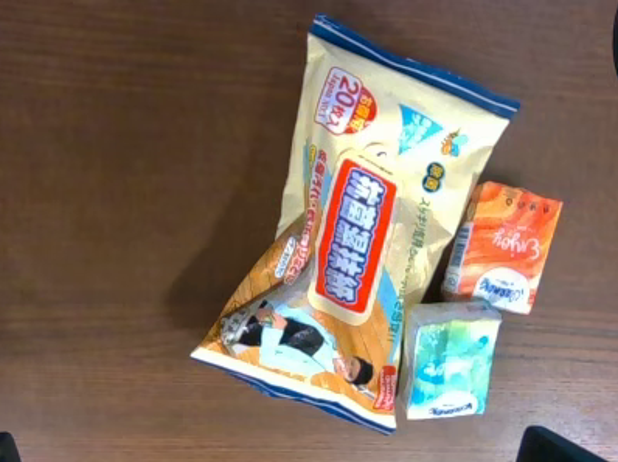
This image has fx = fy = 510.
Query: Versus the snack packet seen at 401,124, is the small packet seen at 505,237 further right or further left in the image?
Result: right
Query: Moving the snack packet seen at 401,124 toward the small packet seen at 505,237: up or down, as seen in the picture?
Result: down
